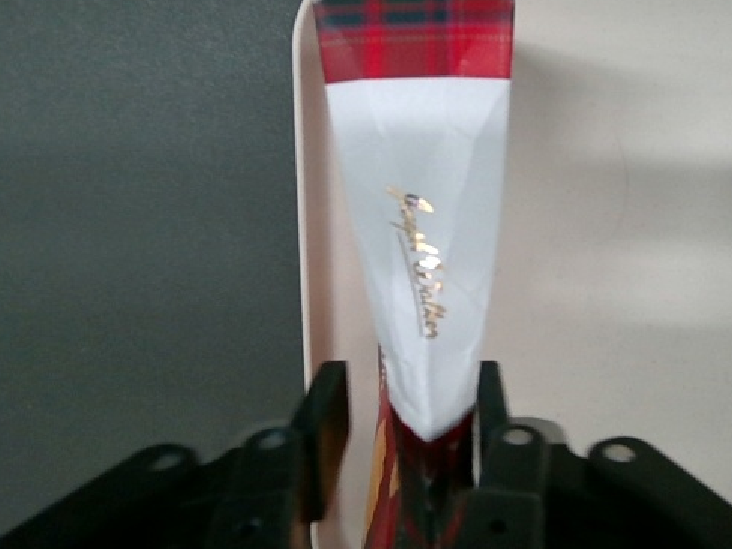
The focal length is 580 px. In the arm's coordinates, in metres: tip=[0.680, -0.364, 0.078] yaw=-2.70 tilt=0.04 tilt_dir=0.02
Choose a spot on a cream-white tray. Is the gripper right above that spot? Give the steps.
Cream-white tray: pixel (713, 207)
Spot straight below the gripper: (403, 387)
Gap right in the image ≈ 0.111 m
Gap up in the image ≈ 0.040 m
Image right, in the arm's axes = (cos(yaw), sin(yaw)) = (cos(-2.70), sin(-2.70)) = (-0.904, -0.427)
Image up, in the arm's axes = (-sin(yaw), cos(yaw)) = (0.427, -0.904)
Move = gap right · image right + gap up · image up = 0.111 · (-0.904, -0.427) + 0.040 · (0.427, -0.904) = (-0.083, -0.084) m
Target = tip + move = (0.680, -0.364) + (-0.083, -0.084) = (0.597, -0.448) m
Length of the move = √((-0.083)² + (-0.084)²) = 0.118 m
Lined up (within 0.02 m)? 0.118 ≥ 0.02, so no
